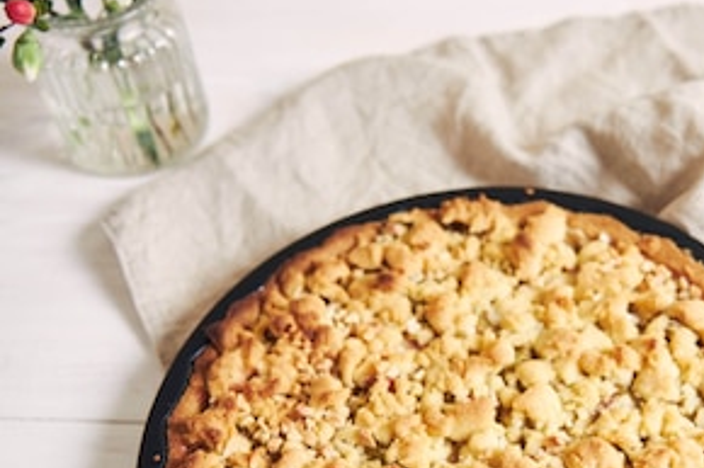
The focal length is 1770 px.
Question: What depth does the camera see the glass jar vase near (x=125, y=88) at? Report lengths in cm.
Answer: Around 85.5 centimeters.

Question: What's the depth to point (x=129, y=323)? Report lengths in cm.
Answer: Around 83.0 centimeters.

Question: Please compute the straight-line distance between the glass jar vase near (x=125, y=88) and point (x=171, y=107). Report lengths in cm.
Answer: Around 3.0 centimeters.

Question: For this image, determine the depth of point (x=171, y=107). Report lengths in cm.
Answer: Around 87.7 centimeters.

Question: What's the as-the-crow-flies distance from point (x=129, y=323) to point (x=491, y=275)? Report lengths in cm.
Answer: Around 17.6 centimeters.

